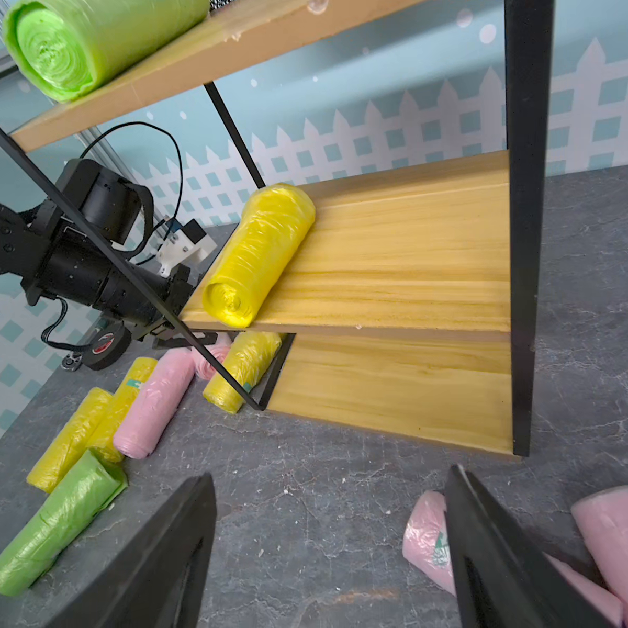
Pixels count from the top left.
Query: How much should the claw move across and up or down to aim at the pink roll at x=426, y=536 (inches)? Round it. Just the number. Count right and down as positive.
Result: [+3, +7]
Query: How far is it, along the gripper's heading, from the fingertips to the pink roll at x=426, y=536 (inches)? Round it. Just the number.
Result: 4
